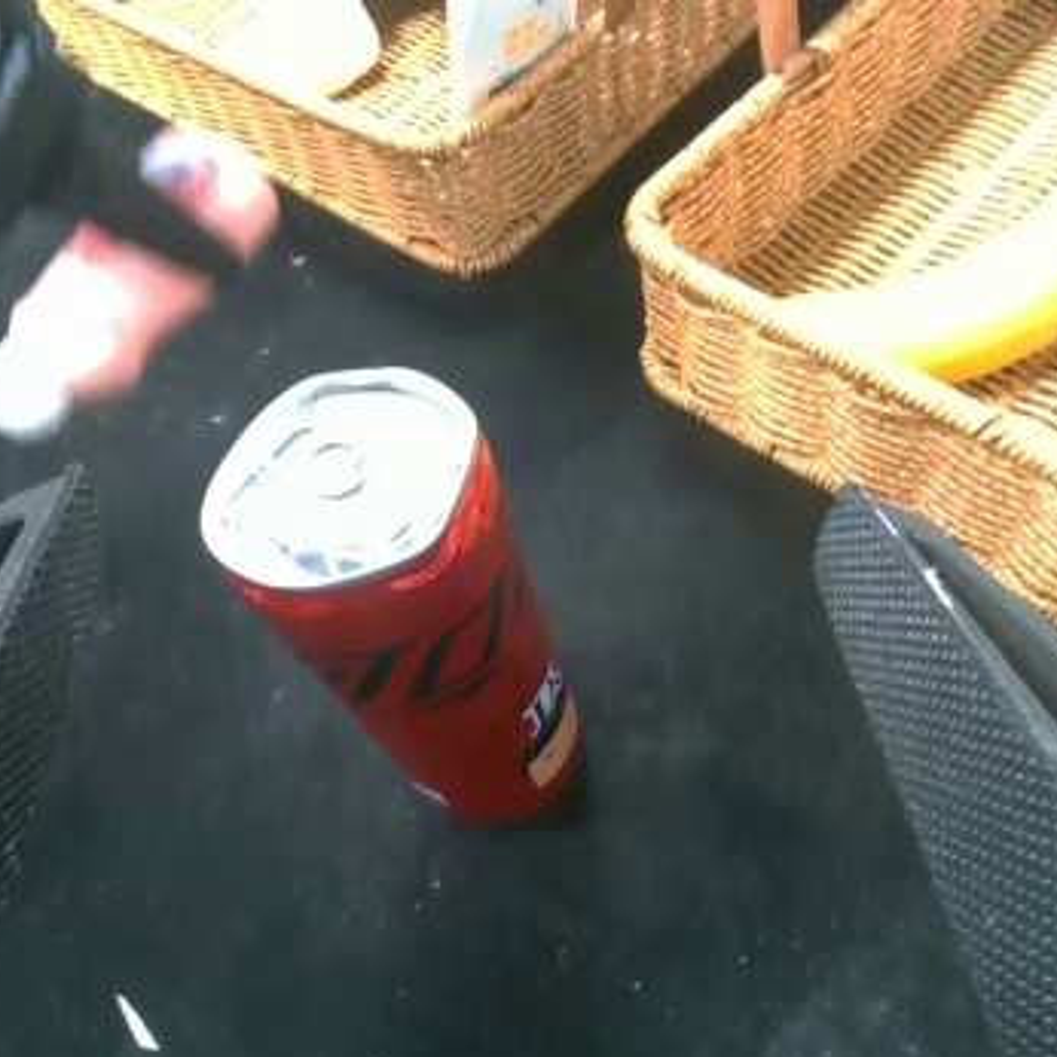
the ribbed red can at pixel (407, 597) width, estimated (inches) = 2.0
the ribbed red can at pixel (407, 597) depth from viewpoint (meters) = 0.190
